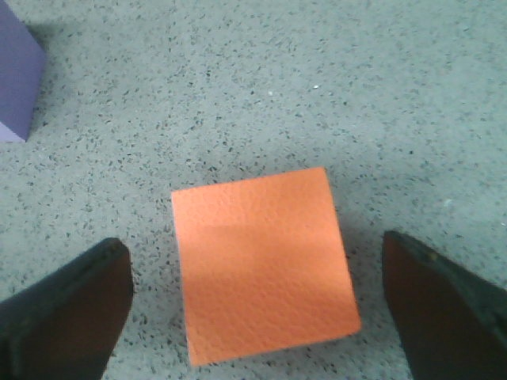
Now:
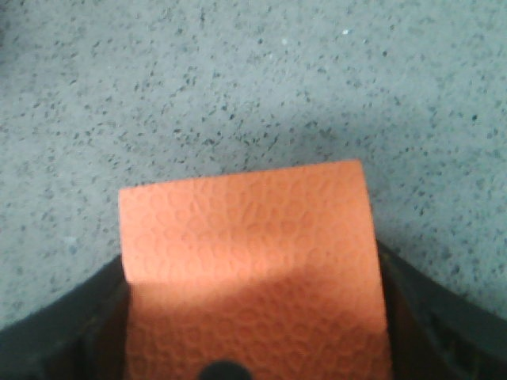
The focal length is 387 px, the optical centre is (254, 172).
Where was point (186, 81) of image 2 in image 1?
[196, 122]
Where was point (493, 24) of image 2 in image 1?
[426, 81]
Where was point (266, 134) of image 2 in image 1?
[256, 163]
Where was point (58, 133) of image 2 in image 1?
[96, 161]
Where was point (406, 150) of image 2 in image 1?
[361, 176]
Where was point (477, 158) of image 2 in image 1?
[412, 183]
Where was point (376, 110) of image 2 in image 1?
[339, 146]
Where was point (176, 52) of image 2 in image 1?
[188, 100]
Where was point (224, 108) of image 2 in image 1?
[224, 143]
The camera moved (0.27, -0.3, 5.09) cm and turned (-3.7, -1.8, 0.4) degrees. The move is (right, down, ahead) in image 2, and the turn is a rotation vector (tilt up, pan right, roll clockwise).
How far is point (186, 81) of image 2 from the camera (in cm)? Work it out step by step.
In image 1: (196, 122)
Lens distortion: small
Without the rotation = (196, 122) rotated by (3.7, 1.8, -0.4) degrees = (207, 97)
Disparity in x = 207 - 186 = 21 px
Pixels from centre = 207 - 254 = -47 px
Depth = (focal length · move right - pixels from centre · move ahead) / disparity = (387 · 0.27 - (-47) · 5.09) / 21 = (104.49 - (-239.23)) / 21 = 343.72 / 21 = 16.4 cm
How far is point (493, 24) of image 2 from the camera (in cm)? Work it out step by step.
In image 1: (426, 81)
Lens distortion: small
Without the rotation = (426, 81) rotated by (3.7, 1.8, -0.4) degrees = (443, 51)
Disparity in x = 443 - 493 = -50 px
Pixels from centre = 443 - 254 = 189 px
Depth = (focal length · move right - pixels from centre · move ahead) / disparity = (387 · 0.27 - 189 · 5.09) / (-50) = (104.49 - 962.01) / (-50) = -857.52 / (-50) = 17.2 cm
